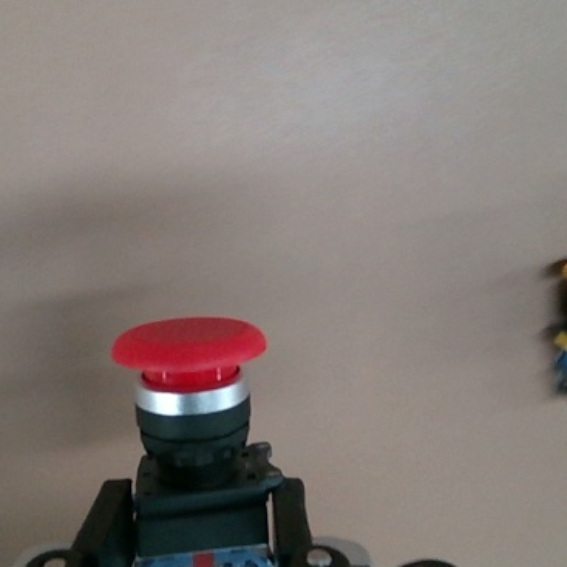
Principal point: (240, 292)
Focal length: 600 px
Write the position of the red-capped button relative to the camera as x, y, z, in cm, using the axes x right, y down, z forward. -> (-1.1, 1.4, 14.4)
